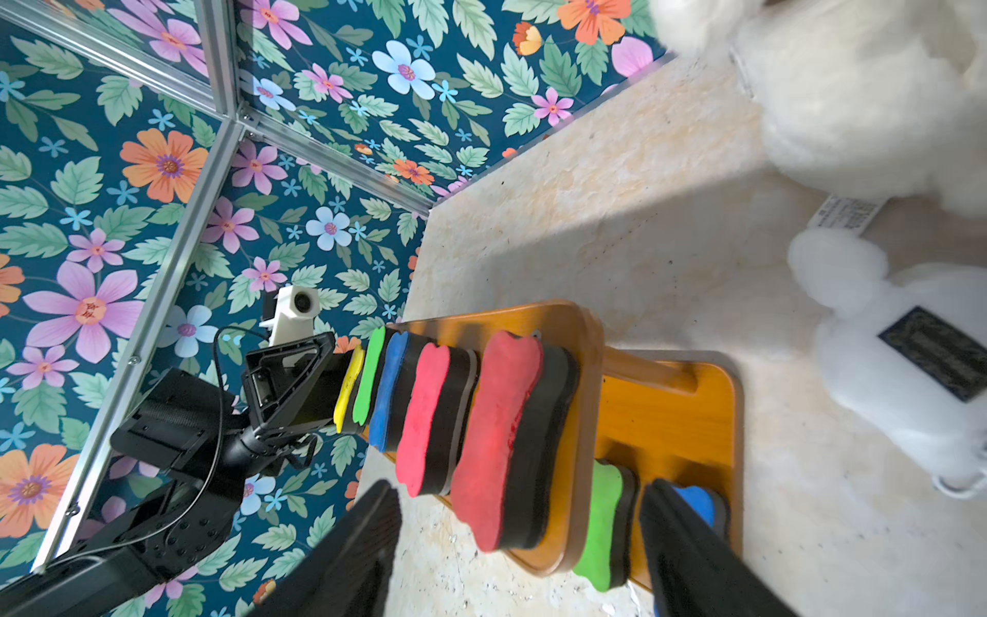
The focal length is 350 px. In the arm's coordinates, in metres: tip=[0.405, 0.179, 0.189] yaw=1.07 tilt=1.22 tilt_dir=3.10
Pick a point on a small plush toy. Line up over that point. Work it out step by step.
Small plush toy: at (898, 363)
Going straight down, the gripper lands at: (762, 511)
Gap right in the picture ≈ 0.079 m
Gap up in the picture ≈ 0.045 m
Picture right, in the arm's axes = (cos(yaw), sin(yaw)) = (cos(1.07), sin(1.07)) = (0.480, 0.877)
Picture up, in the arm's axes = (-sin(yaw), cos(yaw)) = (-0.877, 0.480)
Move = gap right × picture right + gap up × picture up = 0.079 × (0.480, 0.877) + 0.045 × (-0.877, 0.480) = (-0.002, 0.091) m
Target = tip + move = (0.405, 0.179) + (-0.002, 0.091) = (0.403, 0.270) m
Distance to move = √((-0.002)² + 0.091²) = 0.091 m
Lined up to begin with (within 0.02 m)? 0.091 ≥ 0.02, so no
